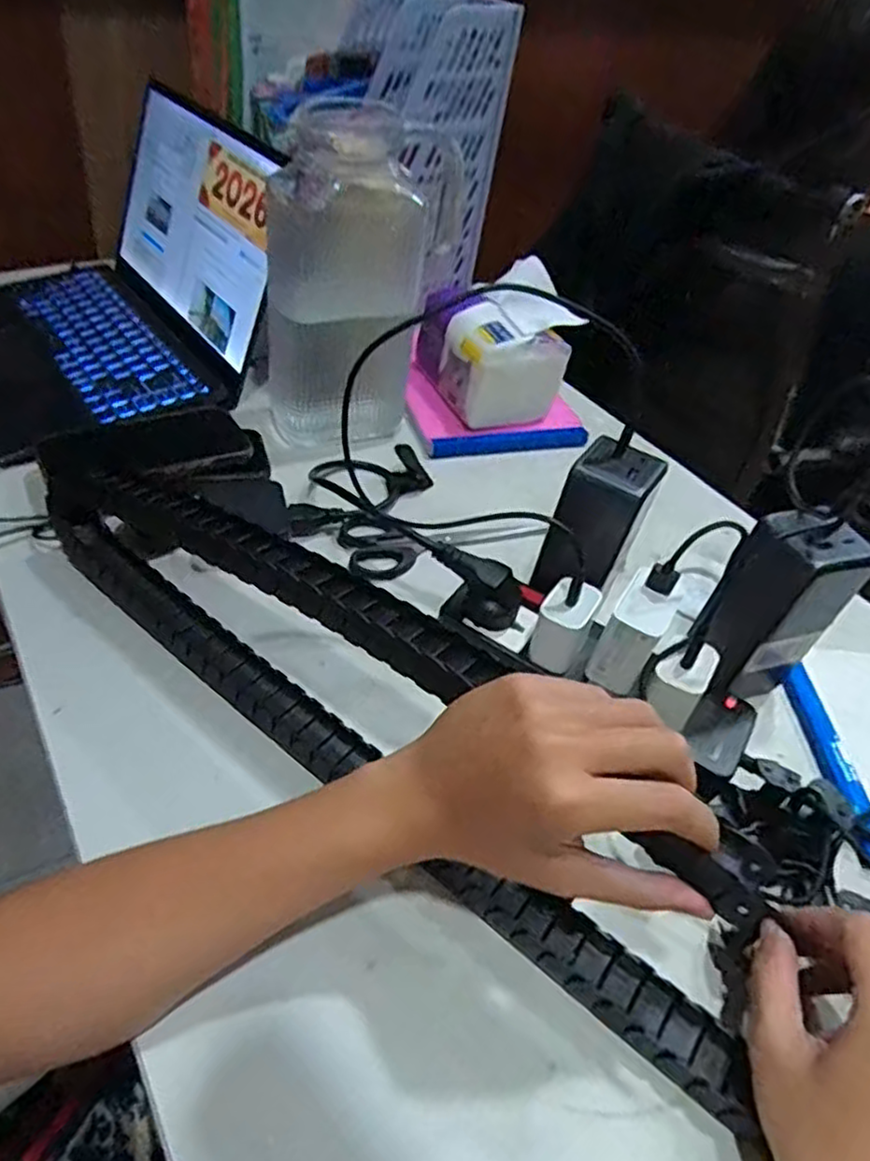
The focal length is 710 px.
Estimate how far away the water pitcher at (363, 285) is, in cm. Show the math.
Opposite edges: (365, 102), (365, 442)
Real size ≈ 29.0 cm
Apparent size = 442 - 102 = 340 px
Depth = focal length * real size / apparent size = 710 * 29.0 / 340 = 60.6 cm
